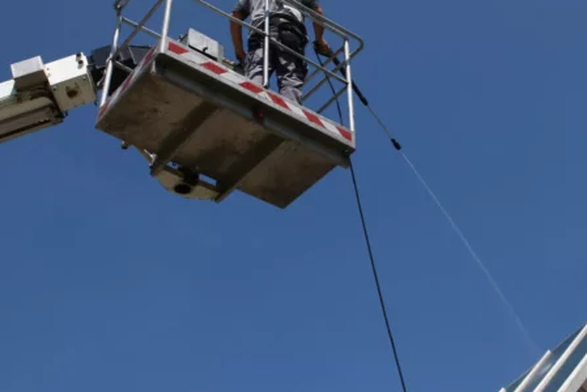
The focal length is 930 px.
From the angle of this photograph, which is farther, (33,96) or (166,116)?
(33,96)

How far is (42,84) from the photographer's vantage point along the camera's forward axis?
27.9 ft

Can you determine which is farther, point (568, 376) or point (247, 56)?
point (247, 56)

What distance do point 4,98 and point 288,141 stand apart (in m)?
2.75

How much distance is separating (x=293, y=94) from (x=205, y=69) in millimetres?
1171

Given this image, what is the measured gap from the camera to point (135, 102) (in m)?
7.17

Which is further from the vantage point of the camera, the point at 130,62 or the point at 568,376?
the point at 130,62

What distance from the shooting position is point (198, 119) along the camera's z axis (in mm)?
7275

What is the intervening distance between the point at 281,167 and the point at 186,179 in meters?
0.78

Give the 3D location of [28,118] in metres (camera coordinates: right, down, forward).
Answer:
(-2.42, -0.73, 8.79)

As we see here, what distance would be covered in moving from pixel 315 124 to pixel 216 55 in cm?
99

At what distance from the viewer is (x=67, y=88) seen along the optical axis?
8.53m

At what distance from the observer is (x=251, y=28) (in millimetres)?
7936

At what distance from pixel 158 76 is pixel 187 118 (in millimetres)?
548

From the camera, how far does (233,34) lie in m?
8.31

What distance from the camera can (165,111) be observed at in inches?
284

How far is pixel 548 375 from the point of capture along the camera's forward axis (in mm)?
7386

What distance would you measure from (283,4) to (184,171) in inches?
69.6

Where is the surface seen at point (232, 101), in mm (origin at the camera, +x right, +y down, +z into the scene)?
(-460, -720, 7076)

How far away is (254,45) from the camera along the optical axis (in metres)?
8.22

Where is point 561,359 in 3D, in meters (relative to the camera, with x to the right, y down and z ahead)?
(2.17, 1.33, 7.52)
